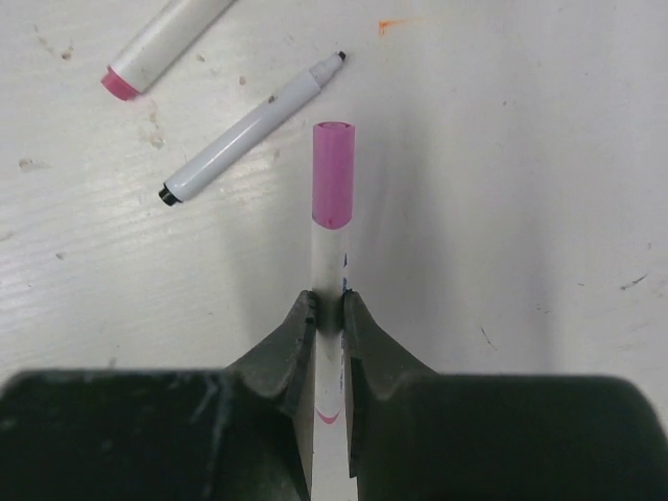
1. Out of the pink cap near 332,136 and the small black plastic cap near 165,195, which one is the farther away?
The small black plastic cap is further.
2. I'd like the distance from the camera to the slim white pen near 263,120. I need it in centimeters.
Depth: 15.0 cm.
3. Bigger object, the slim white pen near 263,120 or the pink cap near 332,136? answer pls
The slim white pen is the bigger object.
